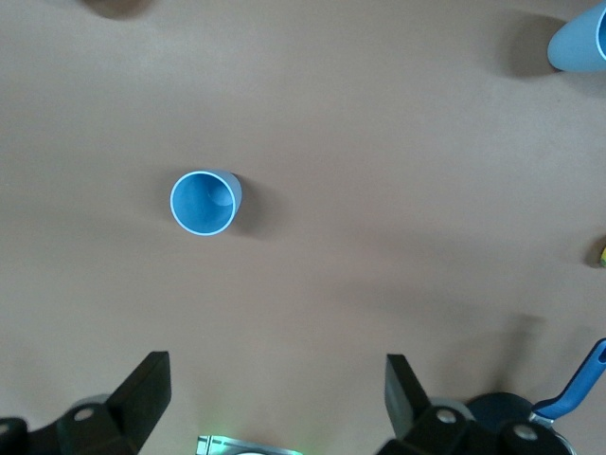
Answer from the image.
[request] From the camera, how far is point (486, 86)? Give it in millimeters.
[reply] Its depth is about 492 mm.
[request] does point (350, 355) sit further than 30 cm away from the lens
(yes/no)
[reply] Yes
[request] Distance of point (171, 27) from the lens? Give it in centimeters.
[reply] I'd estimate 48 cm.
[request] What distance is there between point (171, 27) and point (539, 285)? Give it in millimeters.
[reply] 656 mm
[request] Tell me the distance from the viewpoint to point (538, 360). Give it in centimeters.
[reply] 61 cm.
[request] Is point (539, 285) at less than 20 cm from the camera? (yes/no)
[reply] No
